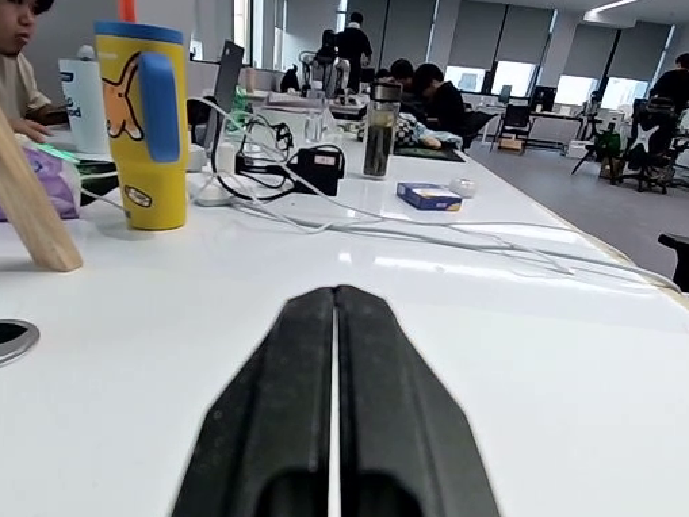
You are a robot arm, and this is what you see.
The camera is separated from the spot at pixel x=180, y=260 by 40.1 cm.
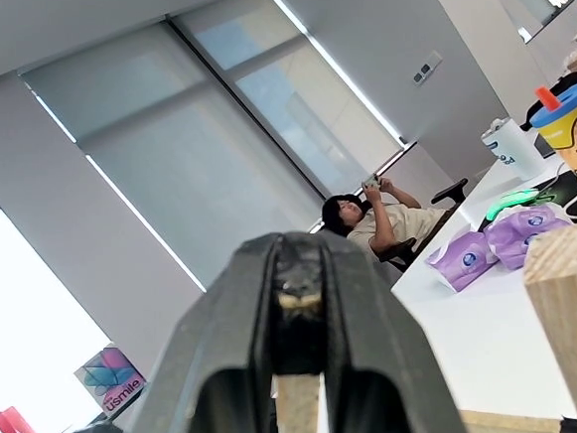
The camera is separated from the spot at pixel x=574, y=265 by 9.4 cm.
